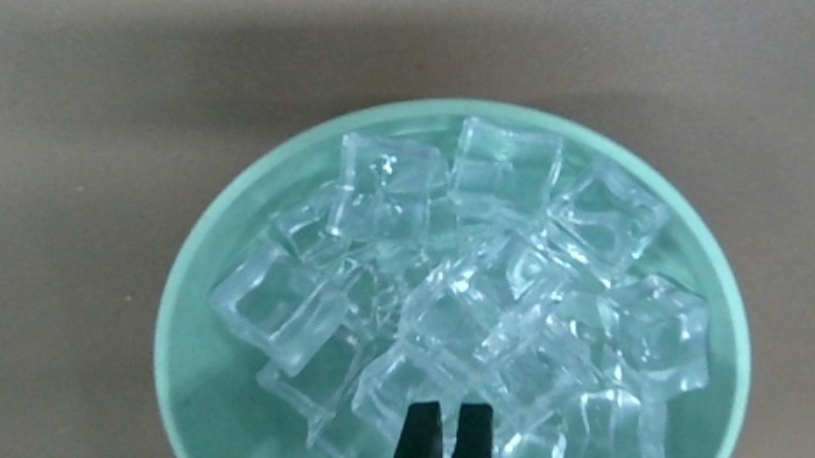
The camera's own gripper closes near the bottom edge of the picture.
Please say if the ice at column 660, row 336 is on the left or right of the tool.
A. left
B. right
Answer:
B.
